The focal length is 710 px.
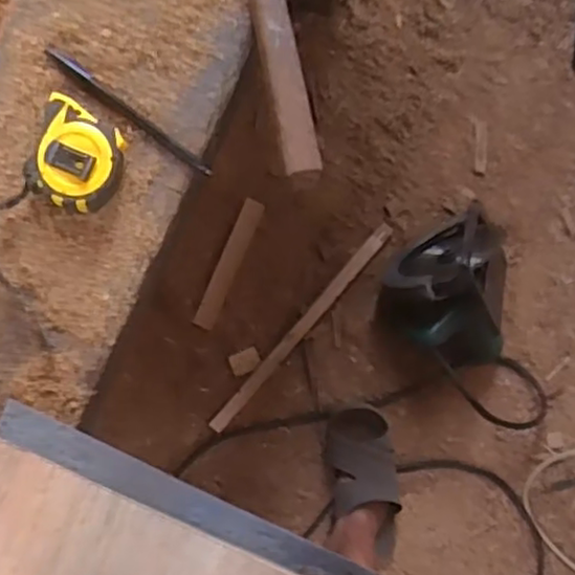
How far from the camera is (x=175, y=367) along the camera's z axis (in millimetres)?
1111

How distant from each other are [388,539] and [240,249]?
0.54 metres

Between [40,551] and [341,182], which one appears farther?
[341,182]

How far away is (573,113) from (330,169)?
16.15 inches

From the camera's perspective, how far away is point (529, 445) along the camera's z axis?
3.930ft

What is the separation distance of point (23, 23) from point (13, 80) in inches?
1.71

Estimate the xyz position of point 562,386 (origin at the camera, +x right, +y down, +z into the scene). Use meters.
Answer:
(0.463, 0.172, 1.222)

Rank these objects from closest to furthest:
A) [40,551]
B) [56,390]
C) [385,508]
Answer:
[40,551] < [56,390] < [385,508]

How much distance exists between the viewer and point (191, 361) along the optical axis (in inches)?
44.25

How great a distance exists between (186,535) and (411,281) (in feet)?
2.20

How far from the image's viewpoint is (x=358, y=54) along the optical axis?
1.18 metres

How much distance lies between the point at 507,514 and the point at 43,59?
1014 millimetres

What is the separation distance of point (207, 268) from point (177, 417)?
0.24 metres

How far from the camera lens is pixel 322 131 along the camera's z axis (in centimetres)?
117.7

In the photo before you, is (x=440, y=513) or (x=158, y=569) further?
(x=440, y=513)

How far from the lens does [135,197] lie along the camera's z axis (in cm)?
55.2

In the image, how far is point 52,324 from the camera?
531 millimetres

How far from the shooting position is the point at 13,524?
468 millimetres

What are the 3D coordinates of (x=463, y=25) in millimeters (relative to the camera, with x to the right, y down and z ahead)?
(280, -415, 1229)

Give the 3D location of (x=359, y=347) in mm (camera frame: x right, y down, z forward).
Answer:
(119, 103, 1197)

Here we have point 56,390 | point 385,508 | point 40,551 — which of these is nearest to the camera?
point 40,551

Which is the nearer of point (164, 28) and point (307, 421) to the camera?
point (164, 28)

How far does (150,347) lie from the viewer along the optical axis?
3.540 ft
